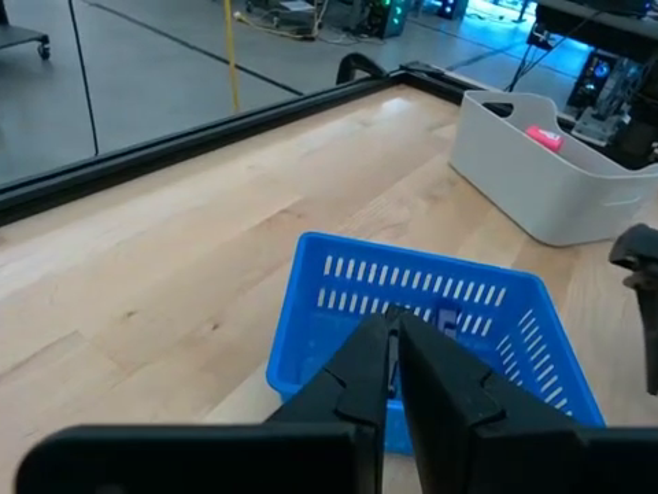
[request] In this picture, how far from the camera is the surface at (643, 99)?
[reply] 56.7 cm
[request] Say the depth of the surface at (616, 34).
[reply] 89.6 cm
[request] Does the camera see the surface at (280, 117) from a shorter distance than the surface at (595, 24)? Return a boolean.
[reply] True
